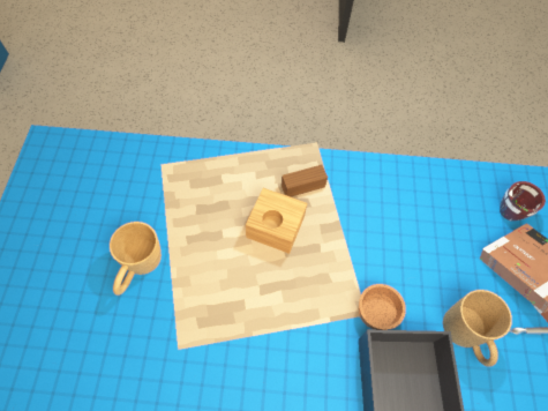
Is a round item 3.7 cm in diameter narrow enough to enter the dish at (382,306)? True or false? true
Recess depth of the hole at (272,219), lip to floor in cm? 2.0
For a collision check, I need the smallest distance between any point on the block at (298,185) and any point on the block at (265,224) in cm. 2.2
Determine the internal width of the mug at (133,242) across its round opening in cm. 6.7
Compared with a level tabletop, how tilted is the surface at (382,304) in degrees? 0
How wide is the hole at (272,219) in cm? 3.4
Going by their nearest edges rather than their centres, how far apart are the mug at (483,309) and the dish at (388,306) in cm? 6.5
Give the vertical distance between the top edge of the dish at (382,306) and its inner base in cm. 2.2
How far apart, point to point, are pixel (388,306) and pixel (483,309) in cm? 14.2
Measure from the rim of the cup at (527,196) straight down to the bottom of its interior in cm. 4.6
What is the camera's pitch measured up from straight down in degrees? 29
